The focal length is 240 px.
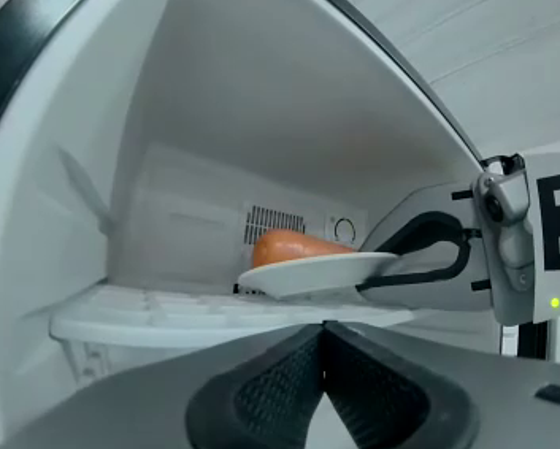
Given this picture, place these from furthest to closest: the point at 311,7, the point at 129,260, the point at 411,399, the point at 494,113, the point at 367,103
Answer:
the point at 494,113, the point at 129,260, the point at 367,103, the point at 311,7, the point at 411,399

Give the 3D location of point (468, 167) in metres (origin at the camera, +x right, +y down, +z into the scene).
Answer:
(0.215, -0.064, 0.218)

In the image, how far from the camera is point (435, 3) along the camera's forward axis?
103.7 centimetres

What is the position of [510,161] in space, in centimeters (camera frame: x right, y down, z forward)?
(29.7, -8.0, 22.0)

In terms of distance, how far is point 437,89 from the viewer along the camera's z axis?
183.8 cm

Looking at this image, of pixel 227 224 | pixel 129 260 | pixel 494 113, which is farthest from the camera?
pixel 494 113

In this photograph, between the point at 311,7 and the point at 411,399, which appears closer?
the point at 411,399

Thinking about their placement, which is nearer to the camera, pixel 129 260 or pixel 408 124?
pixel 408 124

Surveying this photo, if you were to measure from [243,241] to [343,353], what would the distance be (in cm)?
19.5

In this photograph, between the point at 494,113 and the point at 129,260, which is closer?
the point at 129,260

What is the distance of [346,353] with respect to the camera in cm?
8.9

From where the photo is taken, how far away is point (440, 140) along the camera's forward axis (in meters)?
0.182

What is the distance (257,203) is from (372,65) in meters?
0.196

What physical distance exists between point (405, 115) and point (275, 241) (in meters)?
0.143

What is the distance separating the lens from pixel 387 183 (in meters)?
0.276

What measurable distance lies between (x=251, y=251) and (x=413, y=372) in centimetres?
22.1

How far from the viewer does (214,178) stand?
26.1 cm

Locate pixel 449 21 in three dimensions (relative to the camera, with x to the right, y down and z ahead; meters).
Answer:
(1.194, -1.502, 1.127)

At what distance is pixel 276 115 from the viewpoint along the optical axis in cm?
18.3

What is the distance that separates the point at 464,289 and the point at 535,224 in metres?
0.064

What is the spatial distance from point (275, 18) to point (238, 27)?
0.022 metres

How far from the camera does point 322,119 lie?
0.595 feet

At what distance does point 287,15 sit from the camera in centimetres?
9.9
